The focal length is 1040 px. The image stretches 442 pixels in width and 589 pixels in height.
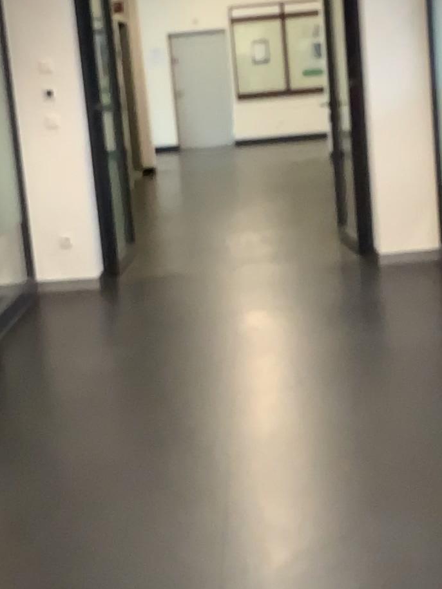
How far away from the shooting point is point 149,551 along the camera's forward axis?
3155mm

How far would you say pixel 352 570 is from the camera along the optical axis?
9.62 ft

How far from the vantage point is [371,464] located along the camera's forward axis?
3646 mm

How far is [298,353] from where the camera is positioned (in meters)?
5.02

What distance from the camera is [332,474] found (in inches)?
141

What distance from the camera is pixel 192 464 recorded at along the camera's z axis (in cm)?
379

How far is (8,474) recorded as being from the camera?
3.90m
